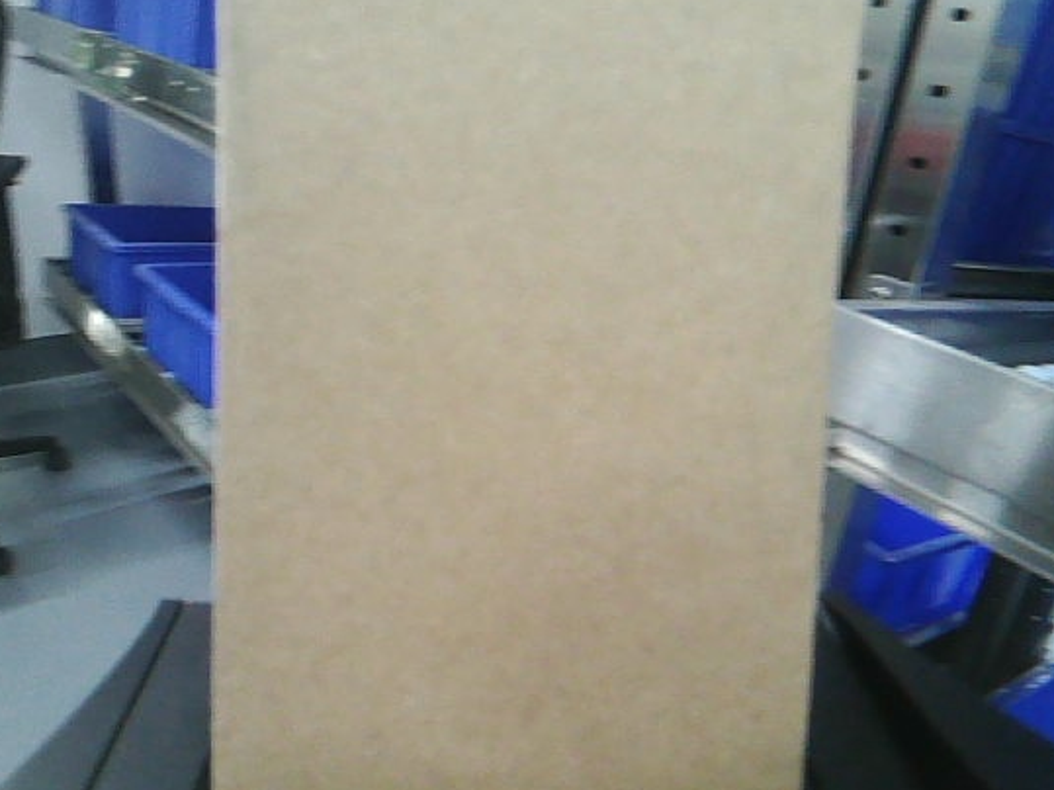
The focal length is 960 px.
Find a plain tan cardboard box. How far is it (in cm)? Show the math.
Position in the image: (532, 192)
Endpoints: (223, 425), (820, 430)
Apparent size = √((820 - 223)² + (430 - 425)²) = 597 px
True size ≈ 4.6 cm
Depth = focal length · true size / apparent size = 960 · 4.6 / 597 = 7.4 cm
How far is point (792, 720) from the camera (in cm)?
7.8
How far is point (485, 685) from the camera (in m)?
0.074
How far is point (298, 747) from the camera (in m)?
0.075
